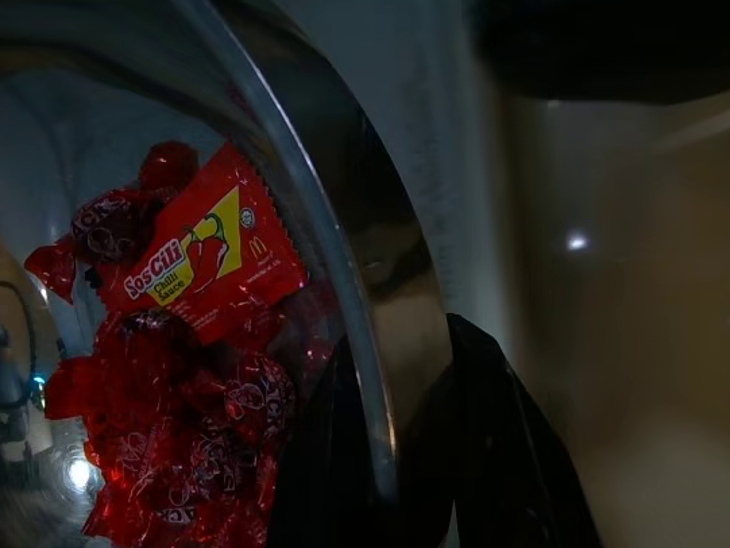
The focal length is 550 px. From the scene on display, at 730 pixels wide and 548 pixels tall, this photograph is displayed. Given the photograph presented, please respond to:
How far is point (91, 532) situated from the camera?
0.162 m

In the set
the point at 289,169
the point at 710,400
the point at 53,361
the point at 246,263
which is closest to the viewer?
the point at 289,169

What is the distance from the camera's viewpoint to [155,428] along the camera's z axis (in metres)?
0.146

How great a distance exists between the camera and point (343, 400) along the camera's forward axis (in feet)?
0.248

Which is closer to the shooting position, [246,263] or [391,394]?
[391,394]

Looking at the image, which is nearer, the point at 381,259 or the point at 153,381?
the point at 381,259

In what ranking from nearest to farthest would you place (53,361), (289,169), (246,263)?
1. (289,169)
2. (246,263)
3. (53,361)

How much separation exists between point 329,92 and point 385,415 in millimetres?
45

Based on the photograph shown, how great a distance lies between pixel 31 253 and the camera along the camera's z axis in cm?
16.4

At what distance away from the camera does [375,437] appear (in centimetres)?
7.0

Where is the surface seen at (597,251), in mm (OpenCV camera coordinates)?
(365, -35, 855)

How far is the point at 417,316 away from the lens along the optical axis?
75 millimetres

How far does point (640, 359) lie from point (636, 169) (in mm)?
293

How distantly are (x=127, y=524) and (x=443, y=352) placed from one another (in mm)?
120

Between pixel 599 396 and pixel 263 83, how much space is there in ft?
2.967

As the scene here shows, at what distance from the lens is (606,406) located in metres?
0.853

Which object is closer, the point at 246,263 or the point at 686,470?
the point at 246,263

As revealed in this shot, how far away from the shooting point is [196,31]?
0.071 m

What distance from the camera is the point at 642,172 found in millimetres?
829

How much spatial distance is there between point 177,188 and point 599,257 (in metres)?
0.829

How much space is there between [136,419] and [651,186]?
2.819ft

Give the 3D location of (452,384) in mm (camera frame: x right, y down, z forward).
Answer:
(13, 16, 79)

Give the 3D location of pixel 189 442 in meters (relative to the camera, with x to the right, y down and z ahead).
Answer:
(-0.045, 0.043, 0.142)
